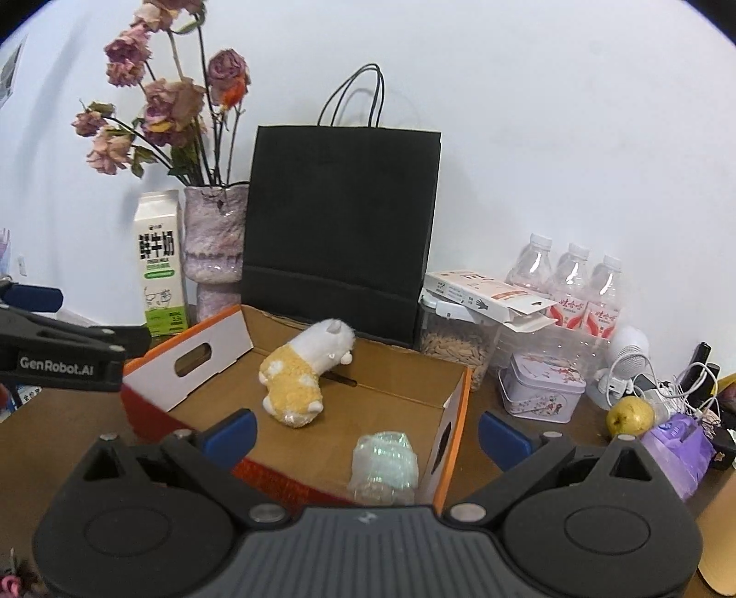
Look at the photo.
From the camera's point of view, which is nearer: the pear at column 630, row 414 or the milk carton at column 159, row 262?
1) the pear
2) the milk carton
1
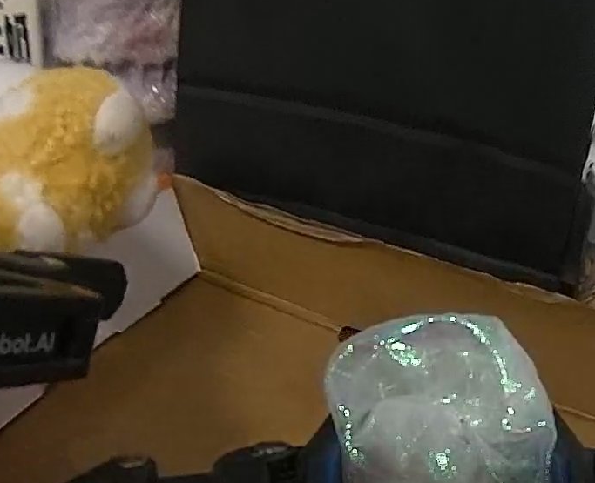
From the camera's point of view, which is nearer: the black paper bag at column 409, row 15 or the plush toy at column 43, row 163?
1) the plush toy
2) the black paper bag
1
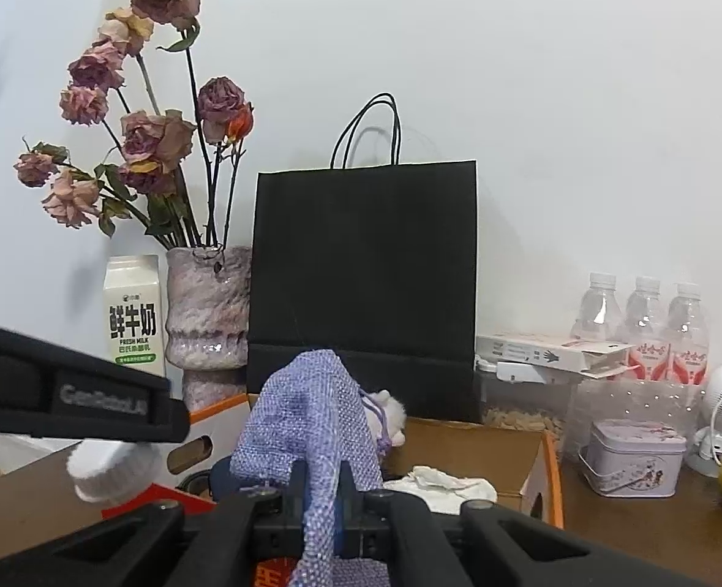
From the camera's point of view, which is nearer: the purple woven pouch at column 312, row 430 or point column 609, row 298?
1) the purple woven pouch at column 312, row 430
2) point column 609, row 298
1
